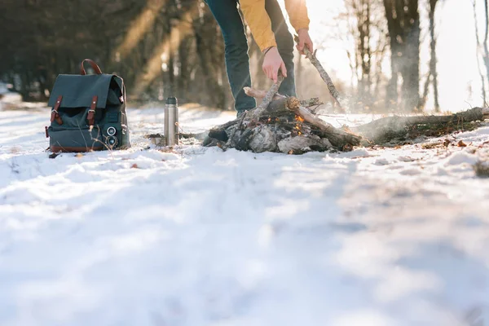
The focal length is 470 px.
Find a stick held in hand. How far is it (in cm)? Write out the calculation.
Position in the image: (323, 76)
Edge pixels: (296, 35), (345, 111)
Span in pixels = sqrt((345 - 296)**2 + (111 - 35)**2) = 90 px
Physical span ~ 42.6 cm
Distance = focal length * physical span / span in pixels = 470 * 42.6 / 90 = 222.5 cm
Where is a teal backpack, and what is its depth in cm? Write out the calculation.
Position in the image: (88, 112)
Edge pixels: (77, 151), (99, 68)
Span in pixels = sqrt((99 - 77)**2 + (151 - 68)**2) = 86 px
Physical span ~ 42.0 cm
Distance = focal length * physical span / span in pixels = 470 * 42.0 / 86 = 229.5 cm
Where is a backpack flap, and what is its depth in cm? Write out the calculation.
Position in the image: (81, 90)
Edge pixels: (50, 94), (118, 84)
Span in pixels = sqrt((118 - 50)**2 + (94 - 84)**2) = 69 px
Physical span ~ 34.0 cm
Distance = focal length * physical span / span in pixels = 470 * 34.0 / 69 = 231.6 cm
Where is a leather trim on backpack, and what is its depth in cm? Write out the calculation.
Position in the image: (75, 148)
Edge pixels: (50, 148), (103, 148)
Span in pixels = 103 - 50 = 53 px
Physical span ~ 25.7 cm
Distance = focal length * physical span / span in pixels = 470 * 25.7 / 53 = 227.9 cm
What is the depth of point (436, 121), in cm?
262.9
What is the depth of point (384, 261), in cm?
103.4
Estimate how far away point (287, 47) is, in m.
2.48
